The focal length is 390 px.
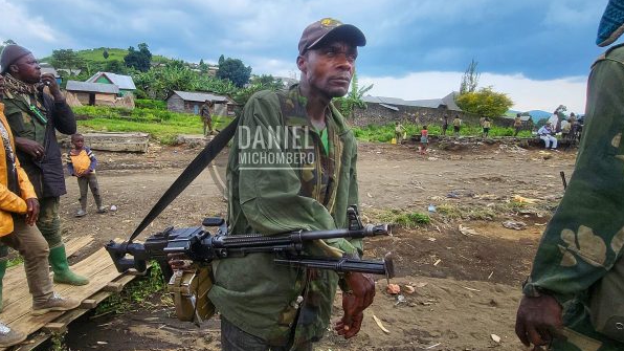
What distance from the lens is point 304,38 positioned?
2.11m

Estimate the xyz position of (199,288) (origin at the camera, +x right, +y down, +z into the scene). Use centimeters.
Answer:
(-61, 60, 208)

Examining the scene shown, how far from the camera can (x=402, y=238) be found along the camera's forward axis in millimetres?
7045

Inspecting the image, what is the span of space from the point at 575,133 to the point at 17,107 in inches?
941

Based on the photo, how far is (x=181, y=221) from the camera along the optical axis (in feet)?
23.3

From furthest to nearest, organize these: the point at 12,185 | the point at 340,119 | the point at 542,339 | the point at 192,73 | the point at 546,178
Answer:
the point at 192,73
the point at 546,178
the point at 12,185
the point at 340,119
the point at 542,339

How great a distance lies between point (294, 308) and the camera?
2018 millimetres

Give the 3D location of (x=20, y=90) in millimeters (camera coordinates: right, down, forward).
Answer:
(-2880, -839, 3623)

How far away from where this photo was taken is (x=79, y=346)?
3847mm

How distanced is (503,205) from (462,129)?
19.7 m

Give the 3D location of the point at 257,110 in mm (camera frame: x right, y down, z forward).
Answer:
(-279, -326, 1941)

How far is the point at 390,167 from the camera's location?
14679 mm

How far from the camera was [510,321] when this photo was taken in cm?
476

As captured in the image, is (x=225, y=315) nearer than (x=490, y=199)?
Yes

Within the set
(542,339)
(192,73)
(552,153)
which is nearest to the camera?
(542,339)

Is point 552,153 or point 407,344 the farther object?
point 552,153

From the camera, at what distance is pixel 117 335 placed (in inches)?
160

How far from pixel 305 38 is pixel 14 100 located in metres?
3.23

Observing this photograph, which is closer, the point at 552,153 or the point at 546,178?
the point at 546,178

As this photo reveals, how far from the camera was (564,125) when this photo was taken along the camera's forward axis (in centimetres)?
2181

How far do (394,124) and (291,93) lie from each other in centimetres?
2968

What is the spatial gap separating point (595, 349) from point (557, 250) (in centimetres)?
44

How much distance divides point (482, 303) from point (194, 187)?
7140 mm
